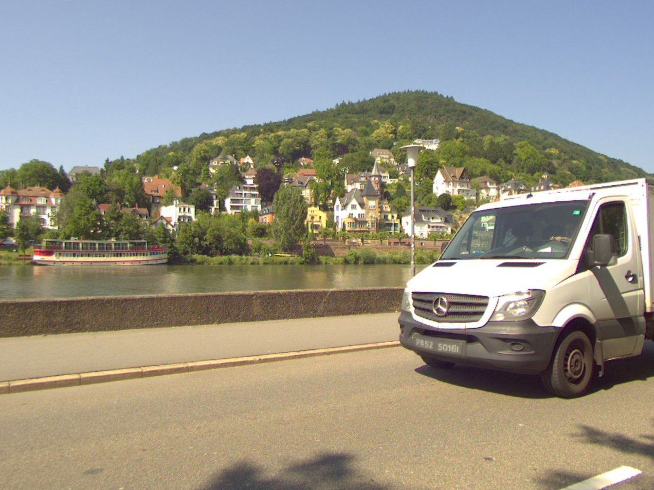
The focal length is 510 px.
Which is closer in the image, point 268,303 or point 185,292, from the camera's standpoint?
point 185,292

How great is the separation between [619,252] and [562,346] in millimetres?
1413

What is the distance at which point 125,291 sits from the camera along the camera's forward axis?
877 centimetres

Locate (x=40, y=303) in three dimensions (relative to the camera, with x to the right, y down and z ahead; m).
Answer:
(-4.81, 0.95, 8.04)

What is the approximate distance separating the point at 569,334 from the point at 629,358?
4.02ft

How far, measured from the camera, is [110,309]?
8.72 meters

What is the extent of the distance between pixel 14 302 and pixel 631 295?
29.0ft

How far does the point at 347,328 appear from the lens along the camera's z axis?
9.29m

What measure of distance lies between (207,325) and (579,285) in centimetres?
596

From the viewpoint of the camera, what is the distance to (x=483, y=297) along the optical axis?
21.1 ft

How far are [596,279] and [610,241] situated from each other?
0.59 metres

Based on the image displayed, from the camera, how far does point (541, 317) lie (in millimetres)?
6010

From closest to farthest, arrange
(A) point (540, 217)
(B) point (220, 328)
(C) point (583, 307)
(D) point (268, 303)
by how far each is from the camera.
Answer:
1. (C) point (583, 307)
2. (A) point (540, 217)
3. (B) point (220, 328)
4. (D) point (268, 303)

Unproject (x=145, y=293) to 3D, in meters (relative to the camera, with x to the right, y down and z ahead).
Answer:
(-3.38, 0.87, 9.11)

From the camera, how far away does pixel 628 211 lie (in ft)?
22.2

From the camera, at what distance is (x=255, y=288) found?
10.5 meters

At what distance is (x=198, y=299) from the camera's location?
9.70m

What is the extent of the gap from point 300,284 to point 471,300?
5.30 meters

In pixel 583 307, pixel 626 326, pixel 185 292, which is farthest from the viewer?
pixel 185 292

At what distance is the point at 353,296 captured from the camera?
12.0m

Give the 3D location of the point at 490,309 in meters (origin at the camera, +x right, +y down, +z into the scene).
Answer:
(1.95, 0.76, 6.41)

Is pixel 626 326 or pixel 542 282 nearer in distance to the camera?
pixel 542 282
